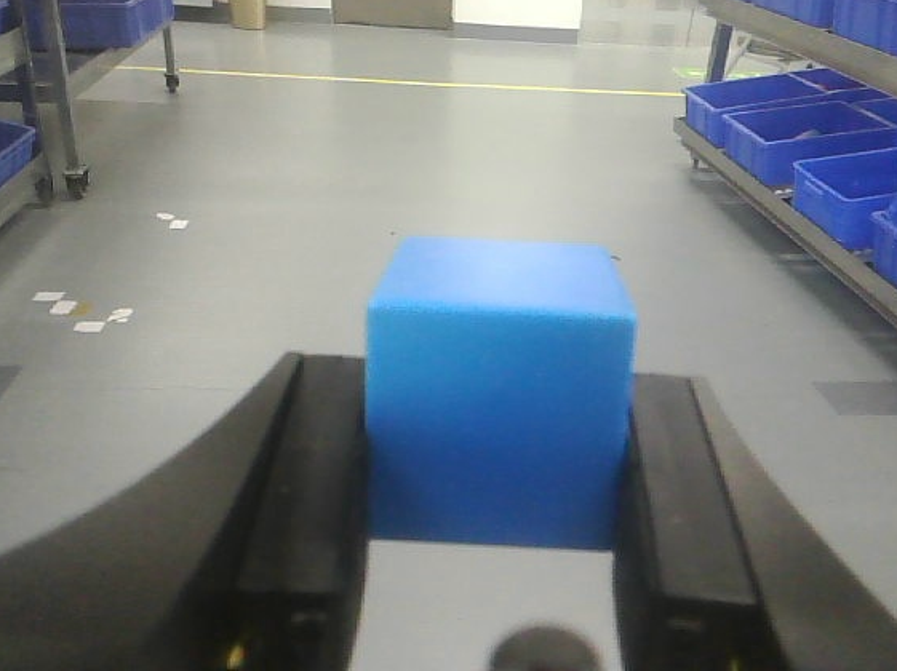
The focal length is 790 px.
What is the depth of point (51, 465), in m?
1.54
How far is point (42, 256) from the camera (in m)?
2.31
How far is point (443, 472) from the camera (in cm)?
10.4
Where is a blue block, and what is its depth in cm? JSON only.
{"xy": [501, 342], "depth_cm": 9.5}
